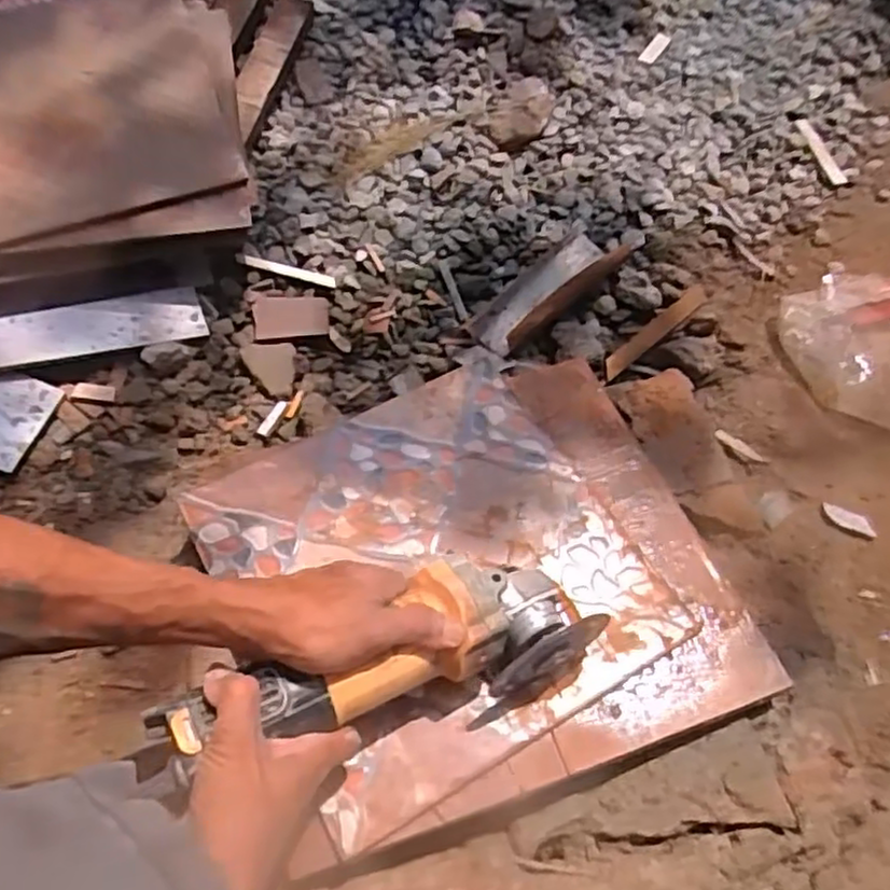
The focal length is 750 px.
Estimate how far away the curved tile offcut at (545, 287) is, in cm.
84.3
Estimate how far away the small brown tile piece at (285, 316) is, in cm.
82.3
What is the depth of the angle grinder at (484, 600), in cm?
48.8
